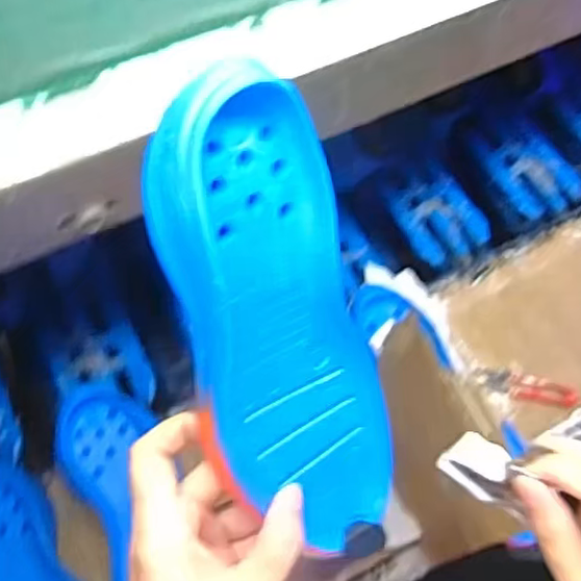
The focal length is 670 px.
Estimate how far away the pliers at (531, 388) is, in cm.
67.8
